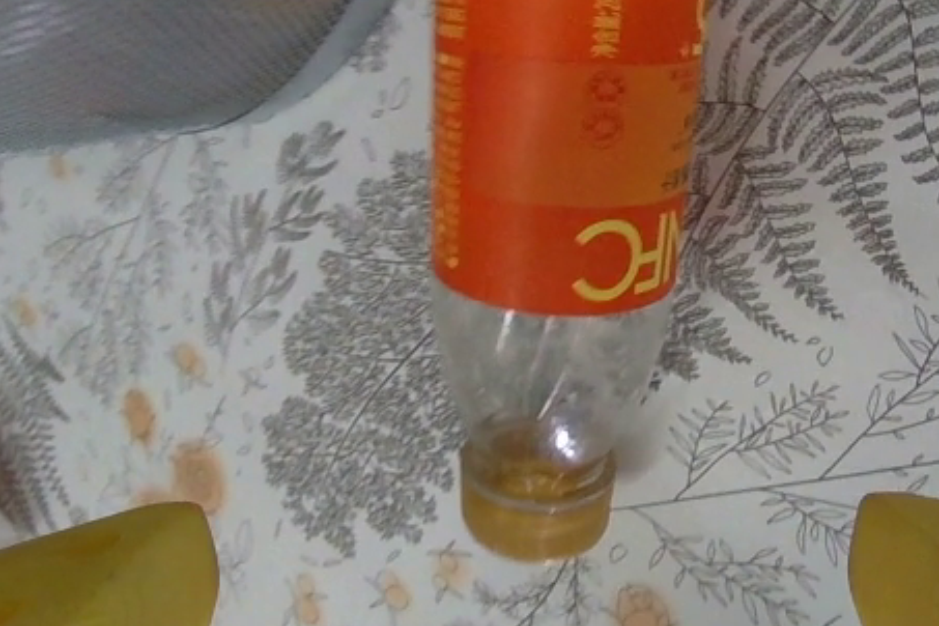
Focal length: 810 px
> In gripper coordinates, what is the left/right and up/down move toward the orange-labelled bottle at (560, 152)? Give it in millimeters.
right: 6mm / up: 21mm
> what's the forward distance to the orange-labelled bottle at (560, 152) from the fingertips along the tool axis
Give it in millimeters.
76mm
